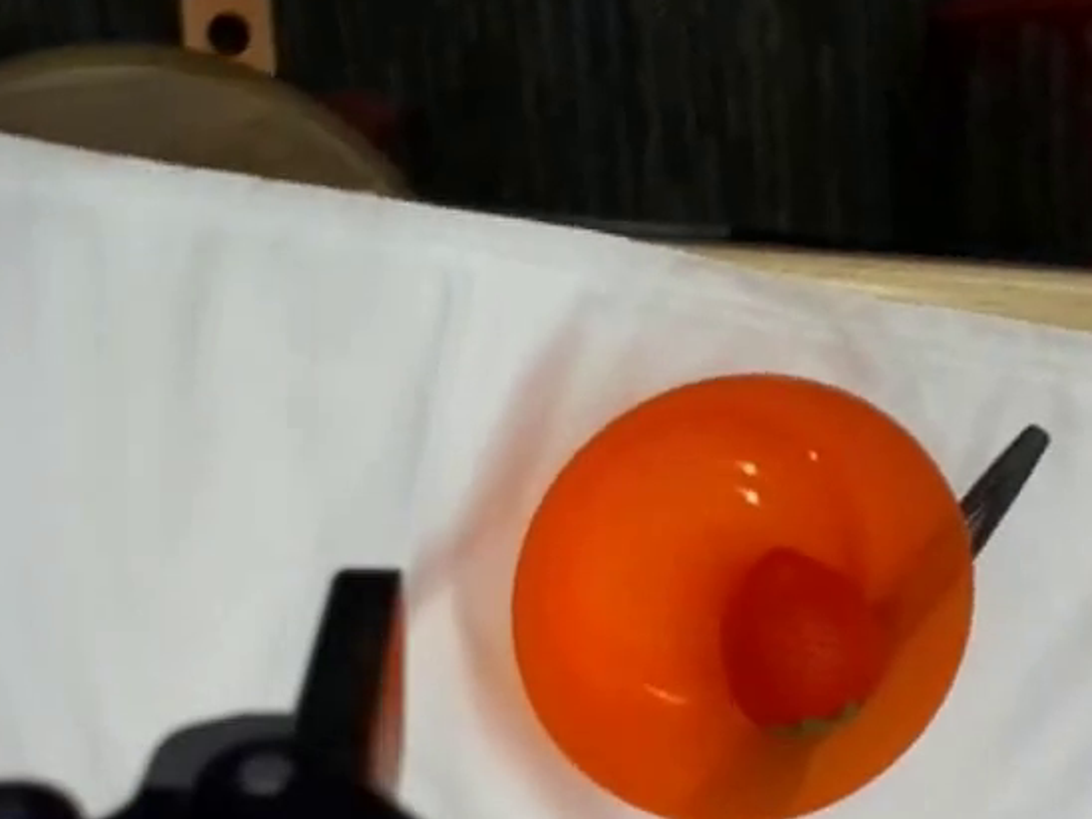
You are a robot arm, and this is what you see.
Measured across, the orange bowl comes to 0.123 metres.
Looking through the camera, the orange bowl is about 0.397 metres away.
The picture puts the fork at a depth of 0.417 metres.
As the crow flies, the white cloth at pixel (64, 556) to the fork at pixel (1007, 485) is 0.263 metres.
